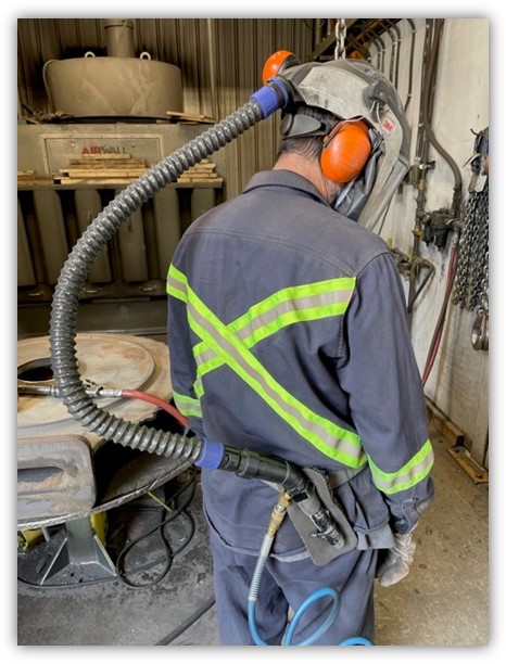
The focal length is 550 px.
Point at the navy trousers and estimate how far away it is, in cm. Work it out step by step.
Location: (292, 597)
Endpoints: (216, 592), (372, 599)
Apparent span = sqrt((372 - 216)**2 + (599 - 592)**2) = 156 px
True span ~ 34.5 cm
Depth = focal length * true span / apparent span = 550 * 34.5 / 156 = 121.6 cm
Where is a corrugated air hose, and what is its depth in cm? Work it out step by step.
Location: (83, 267)
Endpoints: (86, 426), (262, 88)
Apparent span = sqrt((262 - 86)**2 + (426 - 88)**2) = 381 px
True span ~ 64.0 cm
Depth = focal length * true span / apparent span = 550 * 64.0 / 381 = 92.4 cm
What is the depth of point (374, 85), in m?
1.056
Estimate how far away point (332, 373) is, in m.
1.010
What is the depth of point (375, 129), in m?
1.079
